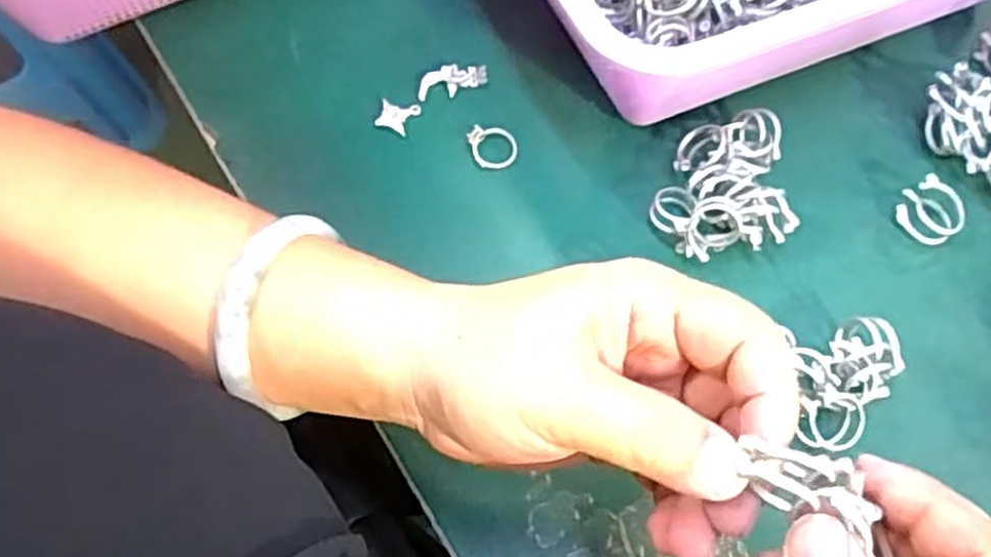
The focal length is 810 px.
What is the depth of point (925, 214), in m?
0.348
